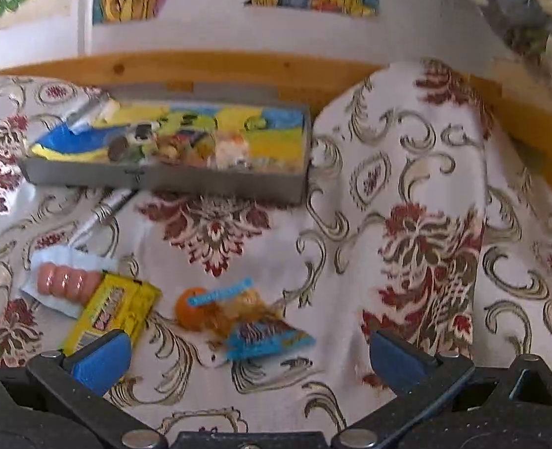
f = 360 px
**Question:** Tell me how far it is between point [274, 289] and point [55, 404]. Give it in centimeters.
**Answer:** 27.4 centimetres.

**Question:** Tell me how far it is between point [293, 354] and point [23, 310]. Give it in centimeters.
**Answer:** 25.2 centimetres.

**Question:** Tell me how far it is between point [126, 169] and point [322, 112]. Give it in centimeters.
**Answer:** 28.8 centimetres.

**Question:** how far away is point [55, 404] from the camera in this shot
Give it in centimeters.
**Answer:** 6.2 centimetres.

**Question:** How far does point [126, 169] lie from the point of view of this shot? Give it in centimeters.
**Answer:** 37.9 centimetres.

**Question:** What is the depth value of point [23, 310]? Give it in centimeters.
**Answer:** 28.1 centimetres.

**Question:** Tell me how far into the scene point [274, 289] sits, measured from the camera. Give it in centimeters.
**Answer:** 33.1 centimetres.

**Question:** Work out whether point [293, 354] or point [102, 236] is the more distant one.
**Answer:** Point [102, 236].

